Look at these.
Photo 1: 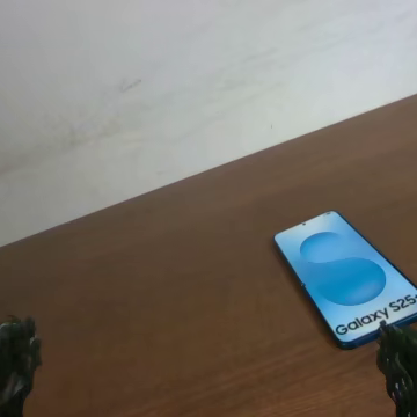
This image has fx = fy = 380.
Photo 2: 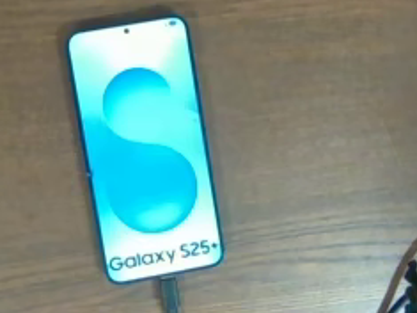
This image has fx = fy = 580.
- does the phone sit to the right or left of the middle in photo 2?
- left
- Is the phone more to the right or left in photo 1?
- right
